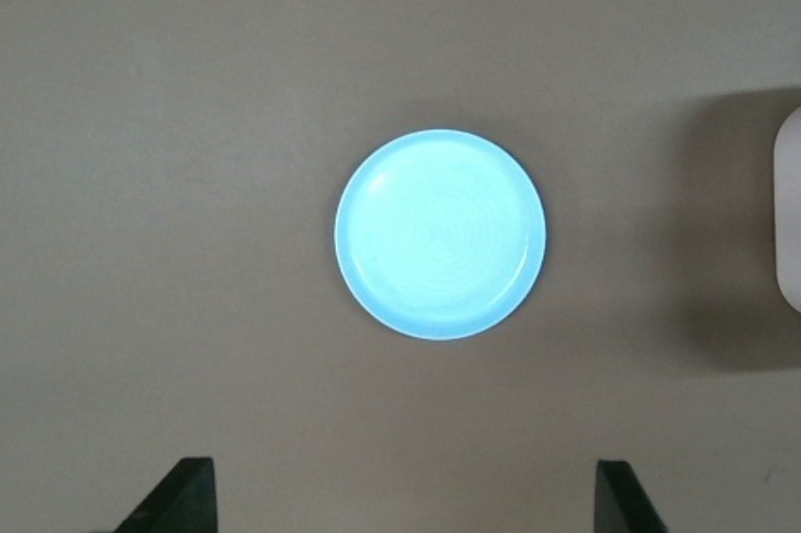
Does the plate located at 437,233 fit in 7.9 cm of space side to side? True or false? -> false
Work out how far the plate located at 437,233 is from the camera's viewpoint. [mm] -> Close to 584 mm.
